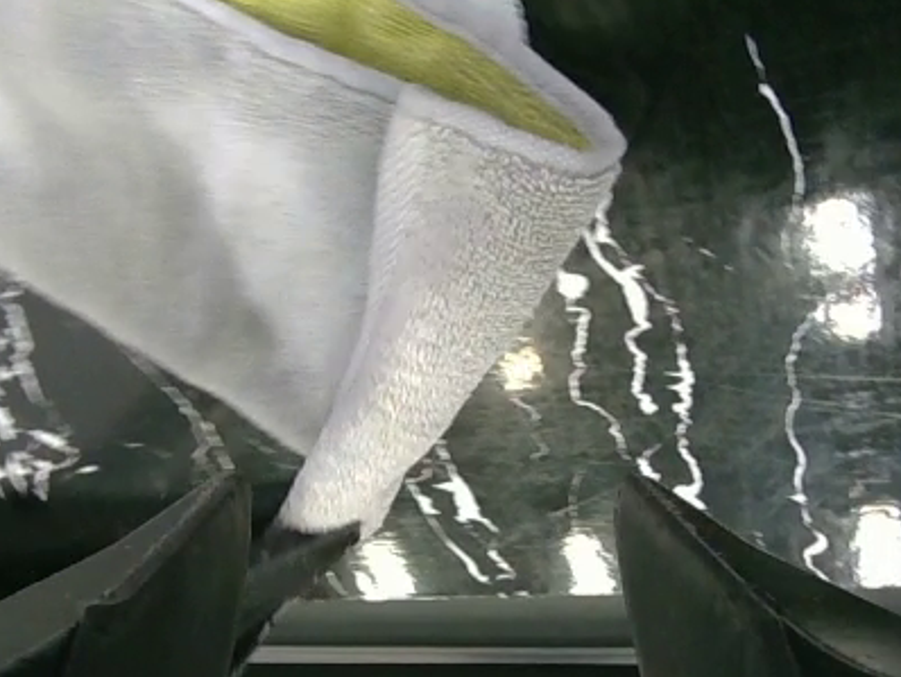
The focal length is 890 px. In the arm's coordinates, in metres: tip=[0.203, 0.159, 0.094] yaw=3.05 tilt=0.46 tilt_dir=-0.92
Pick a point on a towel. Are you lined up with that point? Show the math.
Towel: pixel (263, 148)
Going straight down, the gripper lands at: (525, 328)
Offset right in the picture ≈ -0.072 m
Offset up in the picture ≈ 0.031 m
Picture right, in the arm's axes = (cos(yaw), sin(yaw)) = (cos(3.05), sin(3.05)) = (-0.996, 0.091)
Picture up, in the arm's axes = (-sin(yaw), cos(yaw)) = (-0.091, -0.996)
Move = offset right · picture right + offset up · picture up = -0.072 · (-0.996, 0.091) + 0.031 · (-0.091, -0.996) = (0.069, -0.037) m
New position = tip + move = (0.203, 0.159) + (0.069, -0.037) = (0.272, 0.122) m
Distance to move = √(0.069² + (-0.037)²) = 0.078 m
Lined up (within 0.02 m)? 0.078 ≥ 0.02, so no
